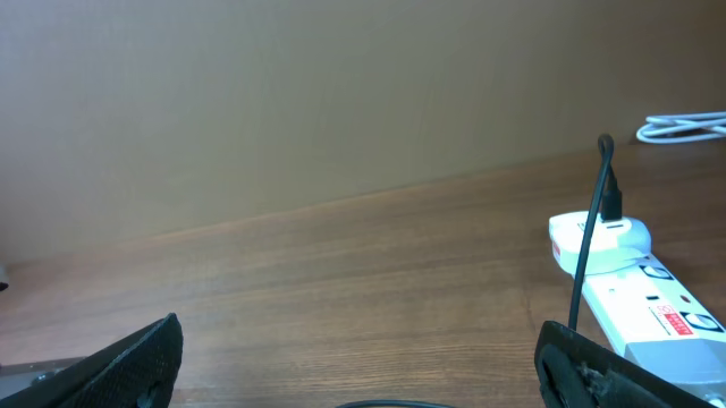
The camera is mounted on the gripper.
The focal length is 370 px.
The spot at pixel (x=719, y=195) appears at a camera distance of 15 inches.
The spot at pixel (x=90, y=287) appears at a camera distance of 24 inches.
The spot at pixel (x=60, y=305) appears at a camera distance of 23 inches.
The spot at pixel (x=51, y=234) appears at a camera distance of 30 inches.
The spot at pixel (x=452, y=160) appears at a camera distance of 24 inches.
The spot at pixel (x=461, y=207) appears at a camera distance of 20 inches.
